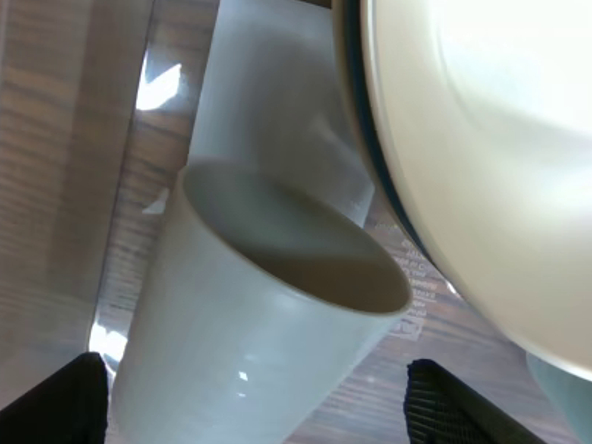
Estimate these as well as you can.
What movement along the gripper's own three axes takes its tips to the beige tapered cup? -> 0.2 inches right, 0.1 inches up and 0.9 inches forward
